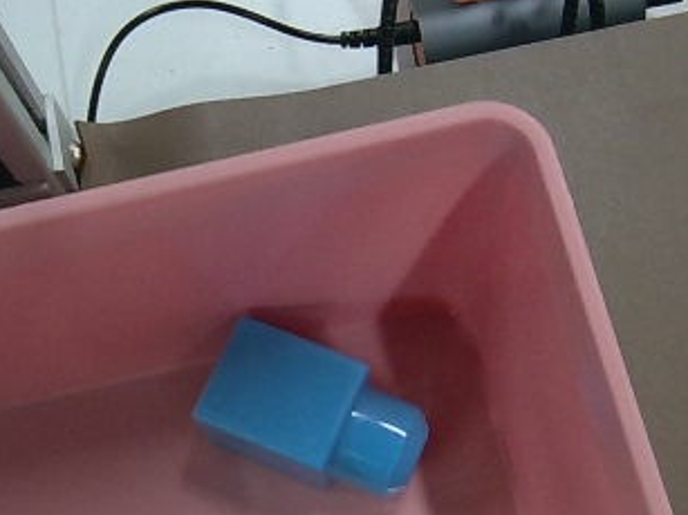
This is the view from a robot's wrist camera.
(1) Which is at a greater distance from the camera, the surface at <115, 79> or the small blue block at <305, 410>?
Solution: surface at <115, 79>
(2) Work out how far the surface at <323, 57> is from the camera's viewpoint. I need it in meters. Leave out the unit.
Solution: 0.466
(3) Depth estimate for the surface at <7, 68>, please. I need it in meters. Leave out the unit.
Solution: 0.280
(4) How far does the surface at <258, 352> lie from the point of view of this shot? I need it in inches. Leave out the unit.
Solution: 10.8
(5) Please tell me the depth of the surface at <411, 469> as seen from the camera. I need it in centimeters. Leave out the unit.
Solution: 26.9
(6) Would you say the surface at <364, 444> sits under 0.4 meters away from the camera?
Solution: Yes
